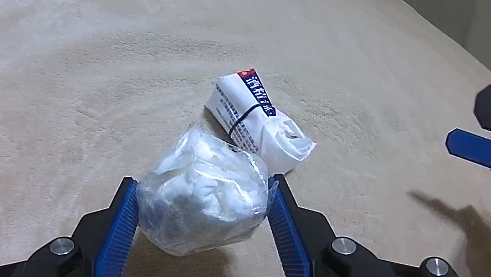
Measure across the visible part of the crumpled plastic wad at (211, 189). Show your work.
True span ≈ 4.5 cm
Edges: (158, 247), (247, 152)
Span in the image = √((247 - 158)² + (247 - 152)²) = 130 px
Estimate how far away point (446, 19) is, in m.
1.25
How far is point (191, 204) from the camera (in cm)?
9.1
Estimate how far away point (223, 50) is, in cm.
29.5
